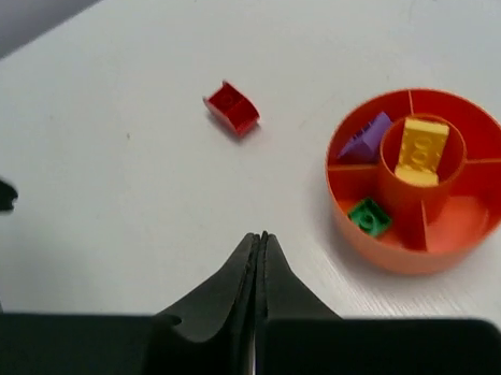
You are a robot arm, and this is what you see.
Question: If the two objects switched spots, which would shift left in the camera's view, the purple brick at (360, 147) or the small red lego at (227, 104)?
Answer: the purple brick

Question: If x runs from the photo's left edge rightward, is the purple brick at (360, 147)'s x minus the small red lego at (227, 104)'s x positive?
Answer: yes

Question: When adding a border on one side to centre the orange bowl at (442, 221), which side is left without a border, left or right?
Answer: left

